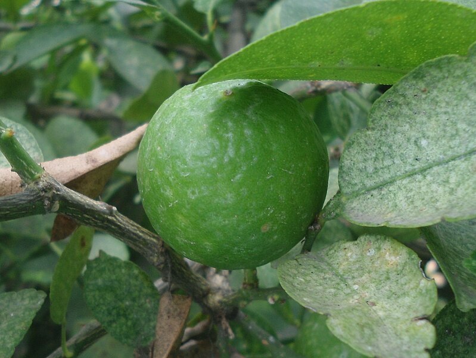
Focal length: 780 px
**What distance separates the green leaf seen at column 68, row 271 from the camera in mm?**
Roughly 231 millimeters

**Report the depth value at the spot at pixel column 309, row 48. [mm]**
Roughly 176 millimeters

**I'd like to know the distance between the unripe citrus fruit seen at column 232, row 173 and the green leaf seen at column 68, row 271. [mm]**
Roughly 70 millimeters

